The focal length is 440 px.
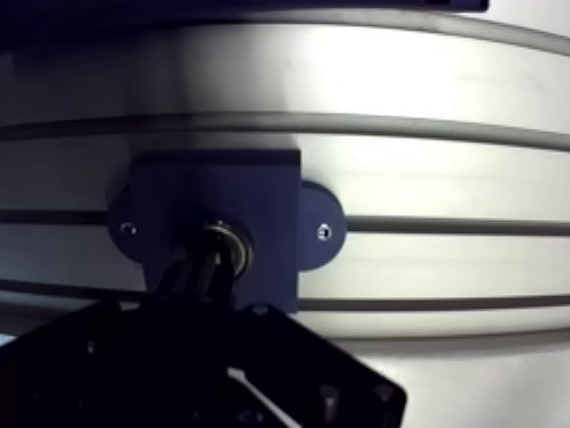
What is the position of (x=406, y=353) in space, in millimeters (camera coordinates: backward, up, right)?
(-240, -81, 72)

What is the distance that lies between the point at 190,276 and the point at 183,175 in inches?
1.89

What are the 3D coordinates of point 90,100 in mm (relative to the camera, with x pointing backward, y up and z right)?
(-190, 55, -93)

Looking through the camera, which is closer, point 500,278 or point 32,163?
point 32,163

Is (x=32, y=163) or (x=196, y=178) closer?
(x=196, y=178)

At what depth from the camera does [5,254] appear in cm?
23.0

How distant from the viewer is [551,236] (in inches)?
8.44

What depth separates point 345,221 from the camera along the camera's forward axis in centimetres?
20.4

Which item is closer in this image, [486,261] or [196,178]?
[196,178]

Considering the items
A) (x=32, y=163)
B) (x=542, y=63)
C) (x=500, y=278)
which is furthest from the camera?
(x=500, y=278)

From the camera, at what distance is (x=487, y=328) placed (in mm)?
242

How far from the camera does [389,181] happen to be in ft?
0.670

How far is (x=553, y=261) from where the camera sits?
22.0 cm

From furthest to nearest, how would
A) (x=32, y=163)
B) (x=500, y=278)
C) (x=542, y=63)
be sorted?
1. (x=500, y=278)
2. (x=32, y=163)
3. (x=542, y=63)

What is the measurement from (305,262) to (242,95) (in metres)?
0.085

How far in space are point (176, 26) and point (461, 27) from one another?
0.420 feet

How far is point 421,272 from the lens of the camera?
225 mm

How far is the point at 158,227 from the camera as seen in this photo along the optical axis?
0.619 feet

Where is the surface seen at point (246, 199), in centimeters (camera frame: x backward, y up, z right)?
(-18.3, 0.6, -1.6)

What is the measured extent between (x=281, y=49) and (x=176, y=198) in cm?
7.9

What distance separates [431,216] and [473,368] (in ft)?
0.355

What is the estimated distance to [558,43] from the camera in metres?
0.174

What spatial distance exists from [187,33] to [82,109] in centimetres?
6.4
